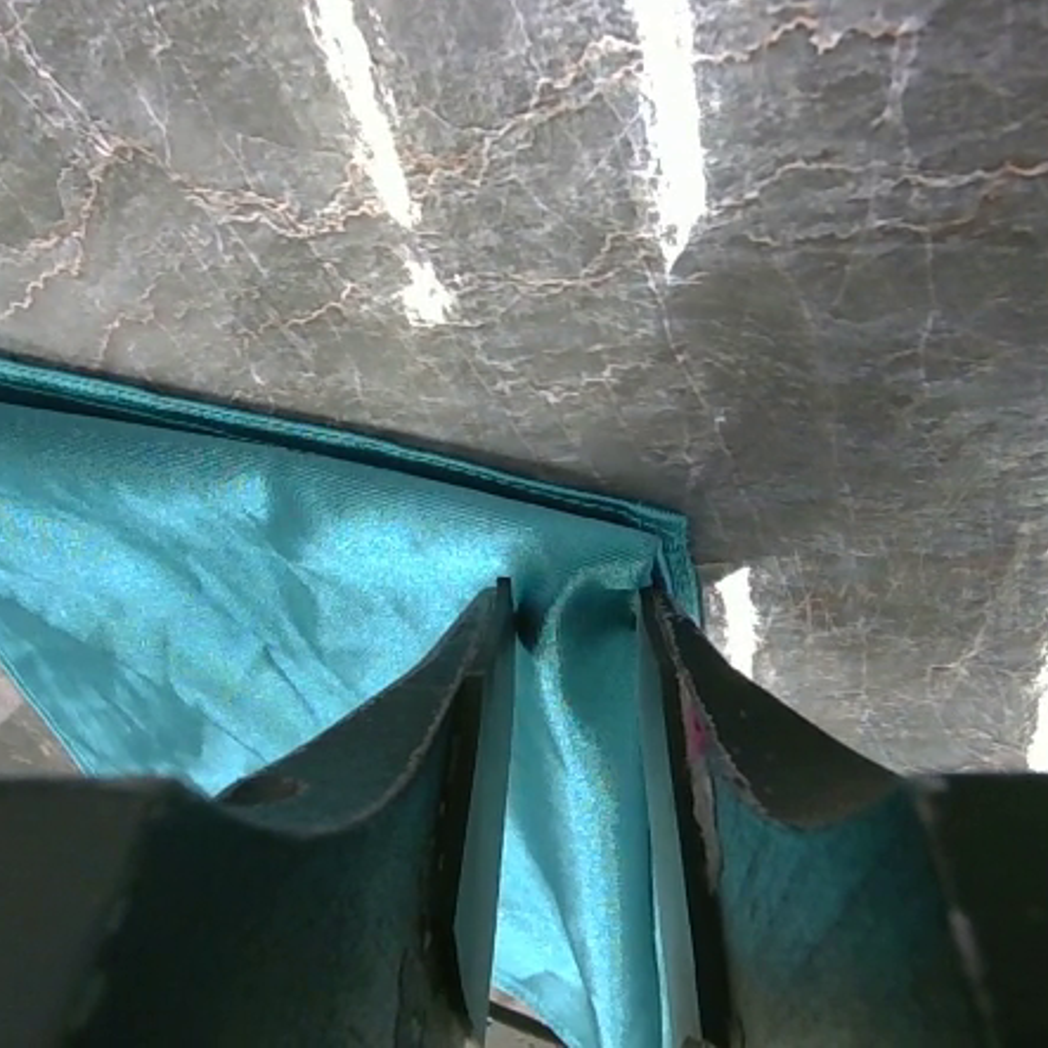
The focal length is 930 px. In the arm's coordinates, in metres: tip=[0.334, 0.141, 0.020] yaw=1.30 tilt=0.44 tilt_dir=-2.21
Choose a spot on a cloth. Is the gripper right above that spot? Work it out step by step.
Cloth: at (195, 576)
Going straight down, the gripper lands at: (584, 595)
Gap right in the image ≈ -0.098 m
Gap up in the image ≈ -0.037 m (measured in the arm's xy plane; from this camera angle, the point appears above the landing spot)
Image right, in the arm's axes = (cos(yaw), sin(yaw)) = (cos(1.30), sin(1.30)) = (0.267, 0.964)
Image up, in the arm's axes = (-sin(yaw), cos(yaw)) = (-0.964, 0.267)
Move = gap right * image right + gap up * image up = -0.098 * (0.267, 0.964) + (-0.037) * (-0.964, 0.267) = (0.010, -0.104) m
New position = tip + move = (0.334, 0.141) + (0.010, -0.104) = (0.344, 0.037) m
Length of the move = sqrt(0.010^2 + (-0.104)^2) = 0.104 m
Lined up (within 0.02 m)? 0.104 >= 0.02, so no
